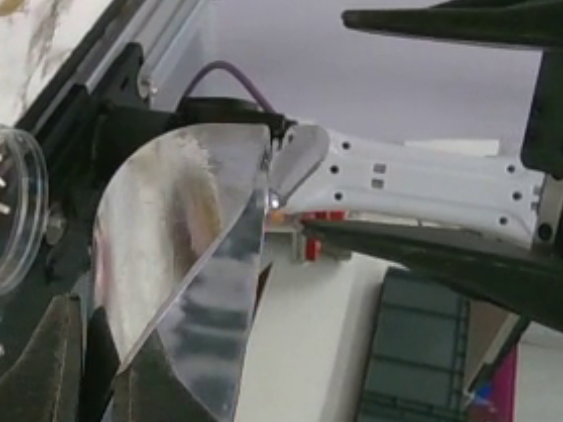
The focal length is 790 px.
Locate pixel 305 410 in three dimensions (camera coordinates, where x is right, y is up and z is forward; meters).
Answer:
(0.079, -0.705, 2.831)

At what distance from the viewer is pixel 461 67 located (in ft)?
2.735

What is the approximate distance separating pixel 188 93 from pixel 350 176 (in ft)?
1.031

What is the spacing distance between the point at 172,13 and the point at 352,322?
8.078ft

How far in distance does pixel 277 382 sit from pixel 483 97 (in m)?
2.202

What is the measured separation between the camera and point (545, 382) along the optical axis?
3191mm

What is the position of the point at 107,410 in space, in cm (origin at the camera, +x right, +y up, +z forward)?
(-2.0, -2.3, 9.0)

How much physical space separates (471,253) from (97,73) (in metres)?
0.428

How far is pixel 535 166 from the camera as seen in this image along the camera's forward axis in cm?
27.3

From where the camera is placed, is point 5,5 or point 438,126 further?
point 438,126

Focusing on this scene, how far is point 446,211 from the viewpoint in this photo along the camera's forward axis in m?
0.537

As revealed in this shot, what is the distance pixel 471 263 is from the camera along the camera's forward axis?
22.6 cm

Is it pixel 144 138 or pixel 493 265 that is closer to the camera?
pixel 493 265

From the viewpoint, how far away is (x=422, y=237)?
23.2 centimetres

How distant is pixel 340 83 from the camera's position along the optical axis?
886 mm

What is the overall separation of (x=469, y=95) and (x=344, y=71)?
0.130 m

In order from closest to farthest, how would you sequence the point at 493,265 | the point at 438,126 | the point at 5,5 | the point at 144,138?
the point at 493,265
the point at 5,5
the point at 144,138
the point at 438,126

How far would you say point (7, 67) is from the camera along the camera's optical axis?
1.504 feet

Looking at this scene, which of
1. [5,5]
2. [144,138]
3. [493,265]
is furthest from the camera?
[144,138]

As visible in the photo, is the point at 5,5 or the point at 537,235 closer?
the point at 537,235

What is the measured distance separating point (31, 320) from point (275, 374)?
2.466 meters

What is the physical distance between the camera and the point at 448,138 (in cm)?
90.0

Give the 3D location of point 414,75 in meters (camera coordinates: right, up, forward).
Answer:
(0.135, 0.140, 0.855)
